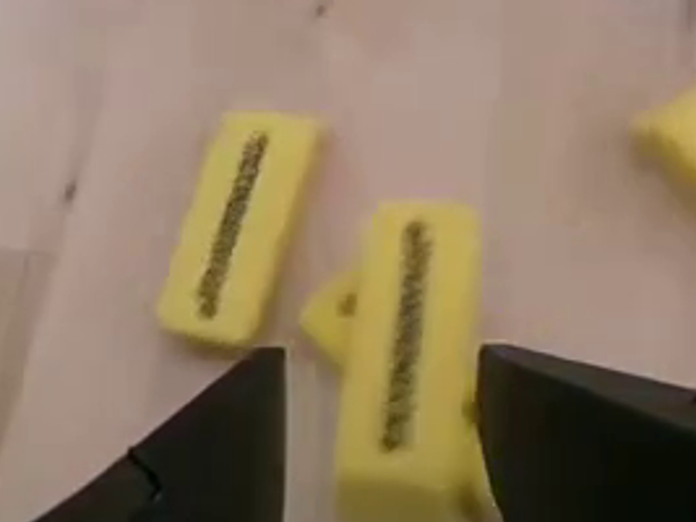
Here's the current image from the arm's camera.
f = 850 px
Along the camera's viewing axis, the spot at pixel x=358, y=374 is 0.153 metres out.
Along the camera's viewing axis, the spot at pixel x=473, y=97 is 0.197 metres out.
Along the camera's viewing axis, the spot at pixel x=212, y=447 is 0.076 metres out.
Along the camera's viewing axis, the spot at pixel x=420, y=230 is 0.162 metres out.
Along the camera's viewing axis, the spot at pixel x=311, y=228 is 0.186 metres out.
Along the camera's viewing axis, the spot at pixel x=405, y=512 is 0.147 metres out.
